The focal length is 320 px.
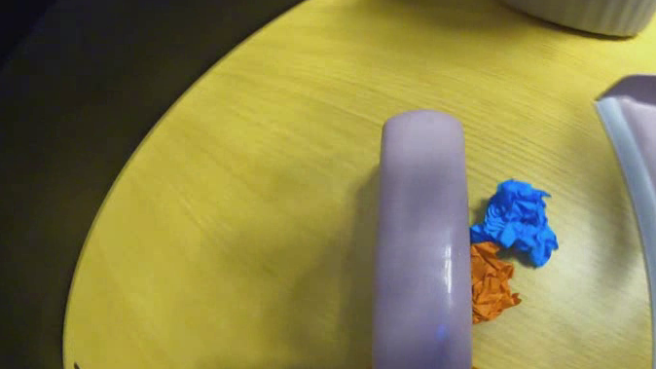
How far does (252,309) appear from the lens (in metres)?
0.161

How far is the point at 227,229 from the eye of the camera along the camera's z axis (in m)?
0.190

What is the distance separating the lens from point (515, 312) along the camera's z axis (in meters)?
0.114

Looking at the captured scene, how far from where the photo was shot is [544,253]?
0.385 ft

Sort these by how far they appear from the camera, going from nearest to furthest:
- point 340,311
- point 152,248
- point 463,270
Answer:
point 463,270 < point 340,311 < point 152,248

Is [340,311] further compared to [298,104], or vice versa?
[298,104]

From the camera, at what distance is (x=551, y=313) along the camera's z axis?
107mm

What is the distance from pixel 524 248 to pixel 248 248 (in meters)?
0.151

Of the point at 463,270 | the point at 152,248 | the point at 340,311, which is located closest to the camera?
the point at 463,270

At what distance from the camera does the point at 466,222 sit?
0.375 ft

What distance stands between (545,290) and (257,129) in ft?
0.702

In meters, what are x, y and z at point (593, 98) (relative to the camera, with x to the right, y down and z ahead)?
(0.171, -0.078, 0.149)

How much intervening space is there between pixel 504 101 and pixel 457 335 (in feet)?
0.527

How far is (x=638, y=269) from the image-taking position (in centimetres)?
9.4

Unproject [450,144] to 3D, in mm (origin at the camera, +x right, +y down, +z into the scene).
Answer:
(52, -21, 128)

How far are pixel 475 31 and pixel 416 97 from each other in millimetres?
102

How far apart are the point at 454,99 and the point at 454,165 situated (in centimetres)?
8.2

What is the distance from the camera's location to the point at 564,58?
17.1 cm

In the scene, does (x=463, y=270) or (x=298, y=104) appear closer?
(x=463, y=270)

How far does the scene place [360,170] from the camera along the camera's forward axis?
17.7 centimetres

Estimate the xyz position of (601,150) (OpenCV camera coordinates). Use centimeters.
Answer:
(15.8, -3.1, 13.2)

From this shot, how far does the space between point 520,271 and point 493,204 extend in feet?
0.131

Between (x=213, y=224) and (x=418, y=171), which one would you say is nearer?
(x=418, y=171)
